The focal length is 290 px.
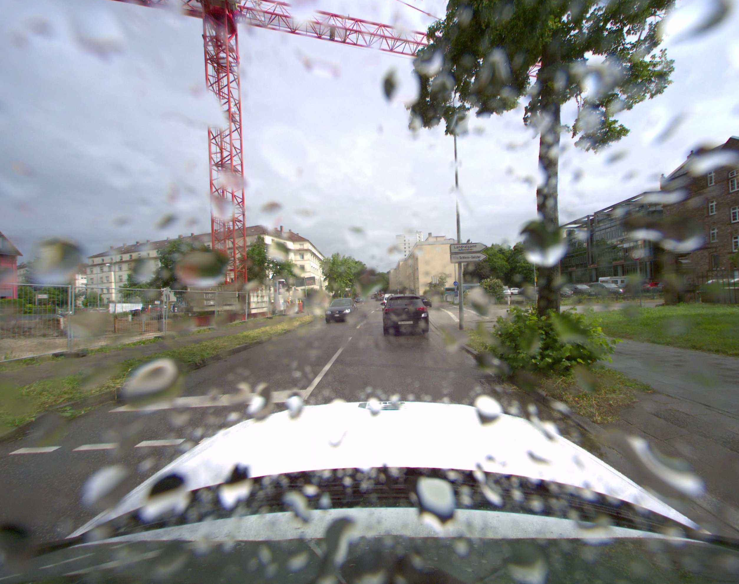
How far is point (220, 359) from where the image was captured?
8.18m

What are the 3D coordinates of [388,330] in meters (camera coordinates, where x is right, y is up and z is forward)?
(0.72, -1.40, 10.51)

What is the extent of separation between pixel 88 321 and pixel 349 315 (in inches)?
1847

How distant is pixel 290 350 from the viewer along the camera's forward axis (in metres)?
8.60

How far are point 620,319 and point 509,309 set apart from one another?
24.7ft

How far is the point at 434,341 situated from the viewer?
33.1ft

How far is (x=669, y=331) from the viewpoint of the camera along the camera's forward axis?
7.18 m

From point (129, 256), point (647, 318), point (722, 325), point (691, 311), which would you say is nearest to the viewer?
point (722, 325)

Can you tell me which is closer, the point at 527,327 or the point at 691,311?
the point at 527,327

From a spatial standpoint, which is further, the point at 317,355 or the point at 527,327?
the point at 317,355

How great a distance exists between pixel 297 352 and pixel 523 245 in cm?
8292

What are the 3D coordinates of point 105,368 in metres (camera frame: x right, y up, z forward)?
(-5.65, -1.63, 6.30)

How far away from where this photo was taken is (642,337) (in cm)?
690

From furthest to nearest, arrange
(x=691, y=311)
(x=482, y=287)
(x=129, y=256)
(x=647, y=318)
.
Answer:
(x=129, y=256)
(x=482, y=287)
(x=691, y=311)
(x=647, y=318)

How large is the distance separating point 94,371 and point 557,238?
31.3ft

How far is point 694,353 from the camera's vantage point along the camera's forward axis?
211 inches

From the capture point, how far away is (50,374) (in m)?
6.03

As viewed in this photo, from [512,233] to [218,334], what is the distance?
12.8 metres

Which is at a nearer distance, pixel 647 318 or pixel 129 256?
pixel 647 318

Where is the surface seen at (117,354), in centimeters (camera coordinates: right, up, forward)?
(-715, -176, 834)

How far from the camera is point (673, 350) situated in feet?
18.5

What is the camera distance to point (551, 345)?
4.84m

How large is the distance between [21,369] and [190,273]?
35.0 metres
